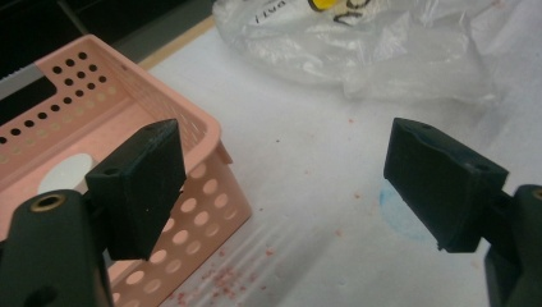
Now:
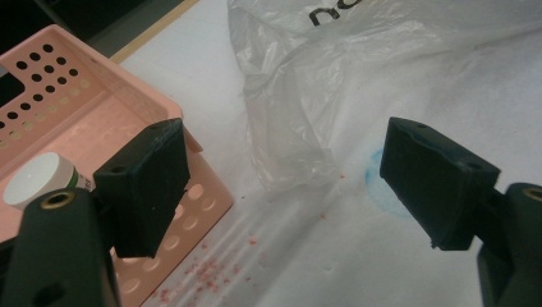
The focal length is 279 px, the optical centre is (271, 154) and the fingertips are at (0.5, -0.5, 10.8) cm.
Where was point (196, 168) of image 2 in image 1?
[223, 178]
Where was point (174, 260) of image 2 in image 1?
[194, 264]
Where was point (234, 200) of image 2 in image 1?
[252, 211]
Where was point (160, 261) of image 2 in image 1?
[180, 265]
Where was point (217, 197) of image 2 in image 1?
[238, 207]
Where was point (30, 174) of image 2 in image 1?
[63, 173]
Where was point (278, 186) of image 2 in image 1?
[295, 201]
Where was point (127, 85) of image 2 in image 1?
[155, 91]
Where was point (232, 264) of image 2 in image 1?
[248, 272]
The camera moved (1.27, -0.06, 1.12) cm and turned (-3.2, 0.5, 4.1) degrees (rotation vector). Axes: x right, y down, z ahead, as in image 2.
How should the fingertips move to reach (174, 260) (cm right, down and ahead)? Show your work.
Same point in image 1: (194, 264)
Lens distortion: small
Without the rotation = (194, 264) rotated by (3.2, -0.5, -4.1) degrees = (200, 252)
Parallax in x = 200 - 174 = 26 px
Pixels from centre = 200 - 271 = -71 px
Depth = (focal length * move right - pixels from centre * move ahead) / parallax = (279 * 1.27 - (-71) * 1.12) / 26 = (354.33 - (-79.52)) / 26 = 433.85 / 26 = 16.7 cm
Right of the camera = (x - centre x) * depth / focal length = (174 - 271) * 16.7 / 279 = -5.8 cm
Down from the camera = (y - centre y) * depth / focal length = (260 - 154) * 16.7 / 279 = 6.3 cm
Offset = (right, down, depth) - fingertips = (-5.8, 6.3, 16.7) - (0.5, -0.5, 10.8) = (-6.3, 6.8, 5.9) cm
Is that point where the fingertips would close? no
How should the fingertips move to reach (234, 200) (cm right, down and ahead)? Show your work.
Same point in image 1: (252, 211)
Lens distortion: small
Without the rotation = (252, 211) rotated by (3.2, -0.5, -4.1) degrees = (253, 196)
Parallax in x = 253 - 234 = 19 px
Pixels from centre = 253 - 271 = -18 px
Depth = (focal length * move right - pixels from centre * move ahead) / parallax = (279 * 1.27 - (-18) * 1.12) / 19 = (354.33 - (-20.16)) / 19 = 374.49 / 19 = 19.7 cm
Right of the camera = (x - centre x) * depth / focal length = (234 - 271) * 19.7 / 279 = -2.6 cm
Down from the camera = (y - centre y) * depth / focal length = (200 - 154) * 19.7 / 279 = 3.2 cm
Offset = (right, down, depth) - fingertips = (-2.6, 3.2, 19.7) - (0.5, -0.5, 10.8) = (-3.1, 3.7, 8.9) cm
Is that point where the fingertips would close? no
